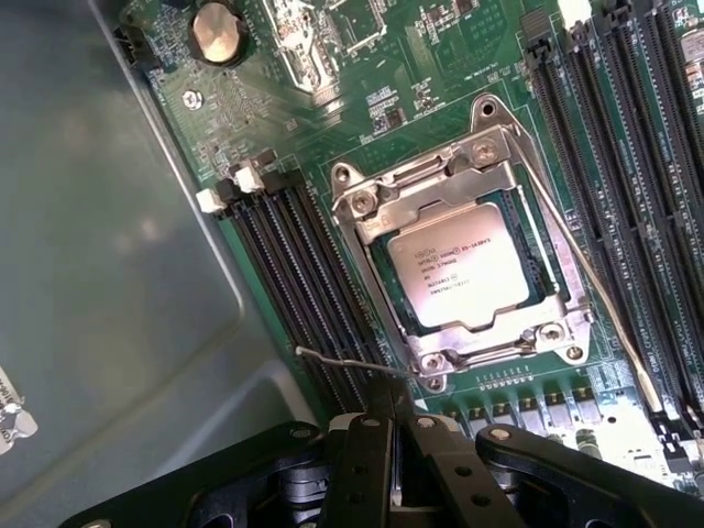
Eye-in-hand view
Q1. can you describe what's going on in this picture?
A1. a black gripper reaches in from the bottom toward an open computer board. there's a metal socket frame in the middle with rows of long dark slots on both sides, and a plain grey metal surface fills the left.

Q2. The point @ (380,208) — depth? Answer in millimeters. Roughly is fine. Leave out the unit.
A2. 158

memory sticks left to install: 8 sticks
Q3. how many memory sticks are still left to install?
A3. there are 8 sticks left to install.

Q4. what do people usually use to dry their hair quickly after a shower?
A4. a hair dryer

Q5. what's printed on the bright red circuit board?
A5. the circuit board is actually green, not red, and it has white markings printed on it.

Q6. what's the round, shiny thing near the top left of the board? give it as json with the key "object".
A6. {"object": "coin cell battery"}

